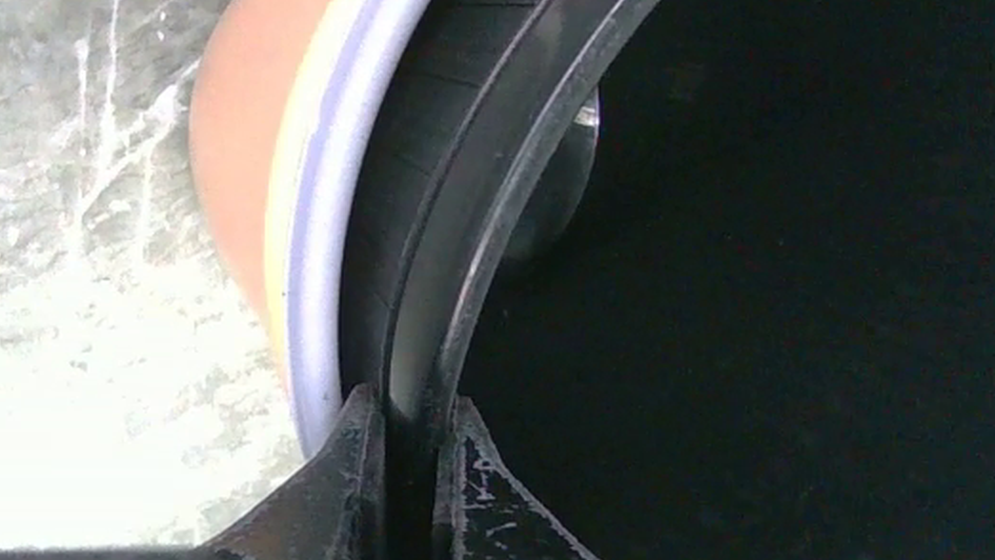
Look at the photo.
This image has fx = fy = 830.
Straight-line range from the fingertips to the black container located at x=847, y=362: 0.165 m.
